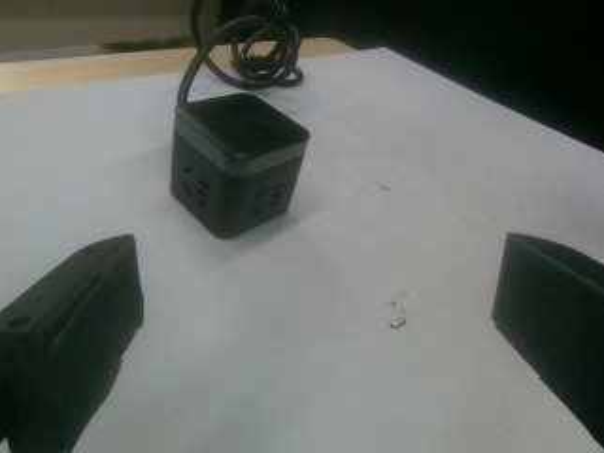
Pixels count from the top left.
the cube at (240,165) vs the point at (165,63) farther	the point at (165,63)
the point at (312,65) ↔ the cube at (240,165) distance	13.2 inches
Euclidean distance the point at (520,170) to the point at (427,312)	9.7 inches
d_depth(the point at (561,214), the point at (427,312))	5.1 inches
